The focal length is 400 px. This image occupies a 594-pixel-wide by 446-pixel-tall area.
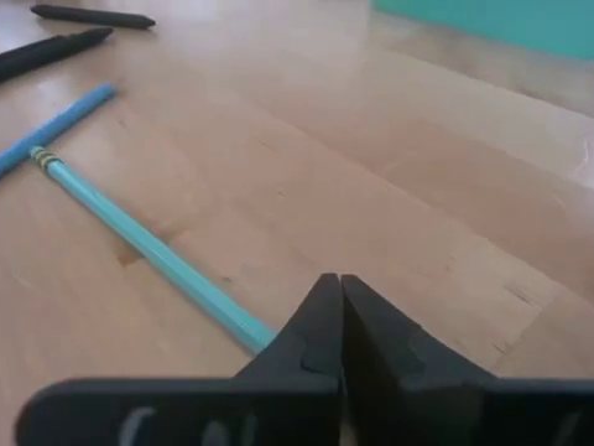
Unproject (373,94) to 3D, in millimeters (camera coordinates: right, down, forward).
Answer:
(38, -64, 199)

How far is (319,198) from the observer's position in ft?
0.483

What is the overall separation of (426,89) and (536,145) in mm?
63

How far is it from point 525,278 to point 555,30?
0.171 m

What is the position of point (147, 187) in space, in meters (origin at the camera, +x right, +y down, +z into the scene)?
(-0.061, -0.014, 0.163)

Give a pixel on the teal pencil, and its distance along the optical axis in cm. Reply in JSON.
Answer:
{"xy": [236, 317], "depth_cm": 11.1}

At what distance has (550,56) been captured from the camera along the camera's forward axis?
210mm

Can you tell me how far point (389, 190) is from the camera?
5.76 inches

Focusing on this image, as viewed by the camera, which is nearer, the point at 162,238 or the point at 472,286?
the point at 472,286

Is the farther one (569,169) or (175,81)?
(175,81)

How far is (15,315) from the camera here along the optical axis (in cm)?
12.4

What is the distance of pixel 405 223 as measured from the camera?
134 millimetres

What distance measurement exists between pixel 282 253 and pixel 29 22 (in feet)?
1.222

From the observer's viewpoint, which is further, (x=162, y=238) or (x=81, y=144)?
(x=81, y=144)

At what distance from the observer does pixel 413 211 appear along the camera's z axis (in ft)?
0.451

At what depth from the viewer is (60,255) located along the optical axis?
14.1cm

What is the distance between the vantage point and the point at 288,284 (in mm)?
121

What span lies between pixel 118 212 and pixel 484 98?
16.9cm
